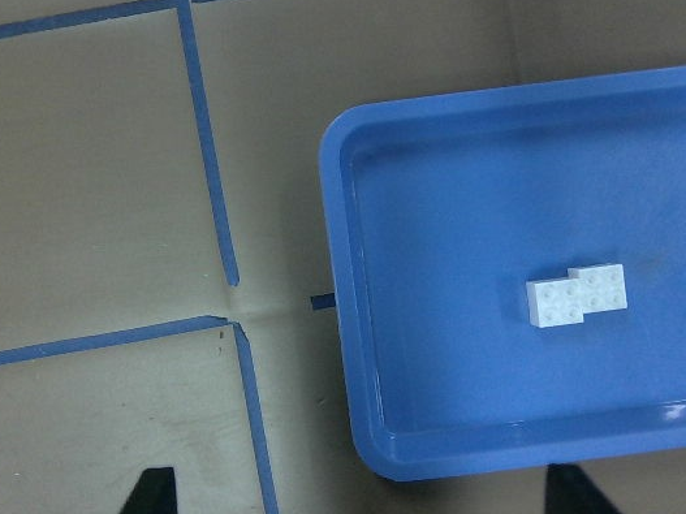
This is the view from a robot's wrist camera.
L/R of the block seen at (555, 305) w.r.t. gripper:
Right.
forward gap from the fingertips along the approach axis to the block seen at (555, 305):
271 mm.
